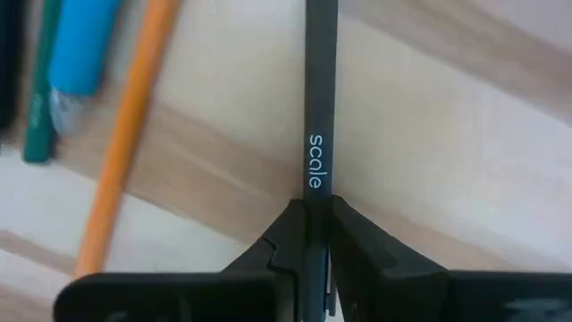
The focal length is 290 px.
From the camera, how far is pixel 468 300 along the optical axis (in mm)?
36

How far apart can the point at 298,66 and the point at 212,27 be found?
0.027 metres

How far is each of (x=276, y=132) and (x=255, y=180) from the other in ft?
0.057

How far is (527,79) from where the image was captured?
0.091 m

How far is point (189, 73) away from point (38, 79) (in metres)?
0.045

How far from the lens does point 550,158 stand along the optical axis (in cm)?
9.8

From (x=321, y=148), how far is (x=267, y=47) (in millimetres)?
35

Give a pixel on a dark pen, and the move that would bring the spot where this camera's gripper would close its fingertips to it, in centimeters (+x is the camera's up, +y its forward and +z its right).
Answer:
(321, 134), offset (2.8, -1.7, 0.0)

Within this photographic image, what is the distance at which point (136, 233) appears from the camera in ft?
0.332

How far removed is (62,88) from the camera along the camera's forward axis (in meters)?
0.086

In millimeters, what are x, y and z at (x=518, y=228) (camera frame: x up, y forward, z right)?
(-24, 105, 85)

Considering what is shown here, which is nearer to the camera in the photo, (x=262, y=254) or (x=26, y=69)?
(x=262, y=254)

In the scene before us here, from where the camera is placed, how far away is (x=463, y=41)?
0.087m

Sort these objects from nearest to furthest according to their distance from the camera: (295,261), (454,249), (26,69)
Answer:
(295,261)
(26,69)
(454,249)

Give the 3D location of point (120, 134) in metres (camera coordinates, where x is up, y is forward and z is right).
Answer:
(0.009, 0.092, -0.053)

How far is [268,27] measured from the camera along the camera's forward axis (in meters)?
0.085

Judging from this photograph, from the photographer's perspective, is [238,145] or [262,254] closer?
[262,254]

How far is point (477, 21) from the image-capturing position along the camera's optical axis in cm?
8.6
